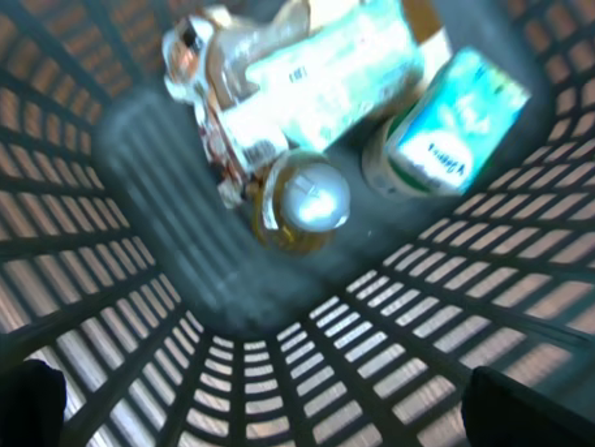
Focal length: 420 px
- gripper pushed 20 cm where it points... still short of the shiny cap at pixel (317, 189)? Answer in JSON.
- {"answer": false}
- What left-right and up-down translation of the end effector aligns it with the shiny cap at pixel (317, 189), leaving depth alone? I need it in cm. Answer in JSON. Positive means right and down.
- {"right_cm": 2.8, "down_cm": -0.3}
